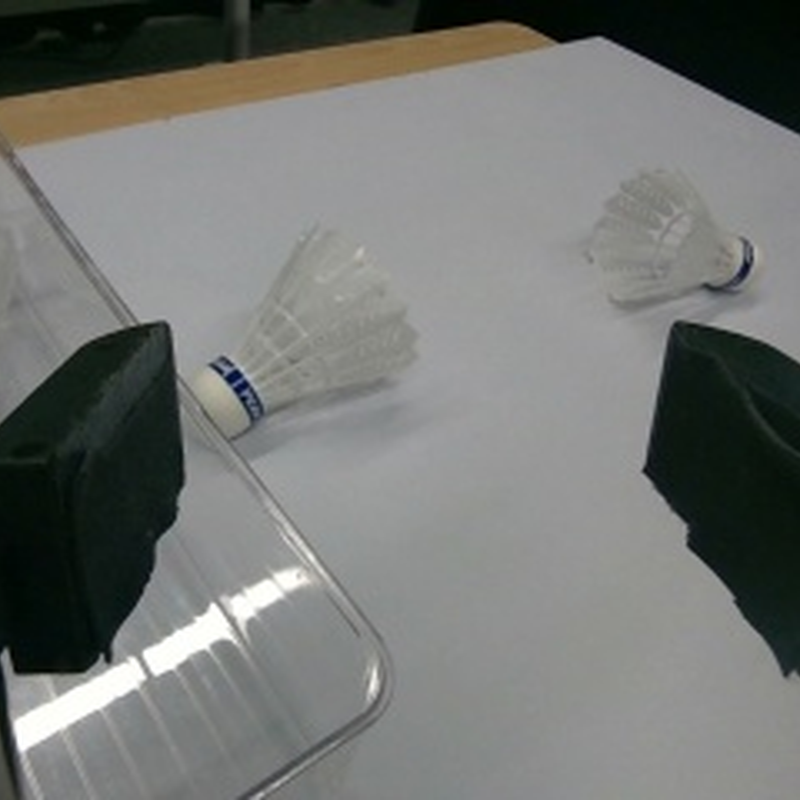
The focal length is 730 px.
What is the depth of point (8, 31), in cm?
179.9
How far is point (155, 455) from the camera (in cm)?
9.5
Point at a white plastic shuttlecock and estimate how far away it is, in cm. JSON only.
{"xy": [665, 248], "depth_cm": 35.1}
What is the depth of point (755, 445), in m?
0.084
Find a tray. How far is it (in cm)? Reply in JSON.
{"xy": [241, 688], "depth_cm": 19.7}
